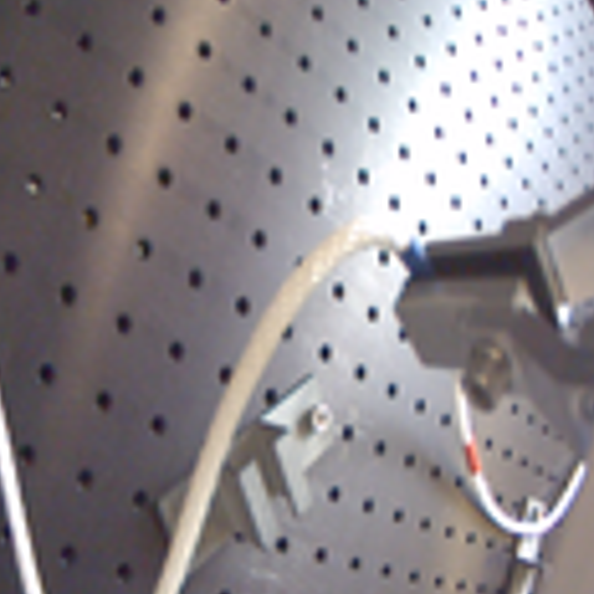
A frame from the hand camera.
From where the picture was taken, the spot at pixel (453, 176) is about 32.3 cm away.
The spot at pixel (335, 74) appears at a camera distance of 27.1 cm.
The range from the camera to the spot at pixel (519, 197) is 36.6 cm.
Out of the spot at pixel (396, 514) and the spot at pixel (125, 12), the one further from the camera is the spot at pixel (396, 514).
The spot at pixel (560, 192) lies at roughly 40.5 cm from the camera.
